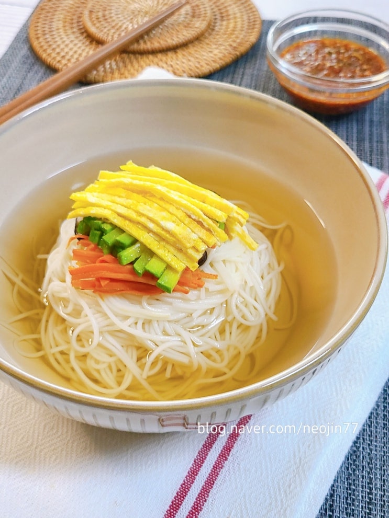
At its longest, the yellow egg strip garnish at pixel x=162, y=212 measures roughly 3.4 inches.
Along its longest axis, the julienned carrot at pixel x=121, y=275 measures 2.6 inches.
